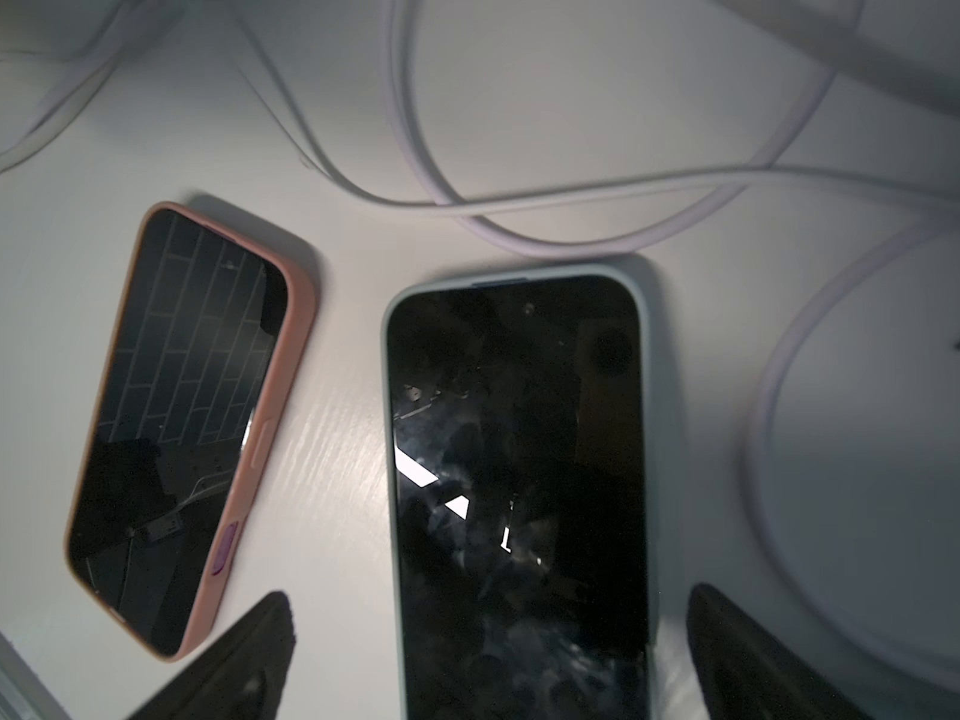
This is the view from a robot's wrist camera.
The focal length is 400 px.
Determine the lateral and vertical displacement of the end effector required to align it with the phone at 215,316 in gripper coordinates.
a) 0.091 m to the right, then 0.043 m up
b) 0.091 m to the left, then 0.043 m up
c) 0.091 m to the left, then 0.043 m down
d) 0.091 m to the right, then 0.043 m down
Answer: b
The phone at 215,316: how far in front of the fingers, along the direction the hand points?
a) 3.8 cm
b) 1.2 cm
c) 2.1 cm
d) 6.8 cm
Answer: d
